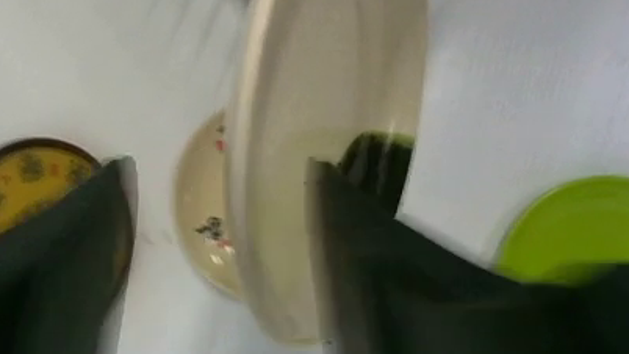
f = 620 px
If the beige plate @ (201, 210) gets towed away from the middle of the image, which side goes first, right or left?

left

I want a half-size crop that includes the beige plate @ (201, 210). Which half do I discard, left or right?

right

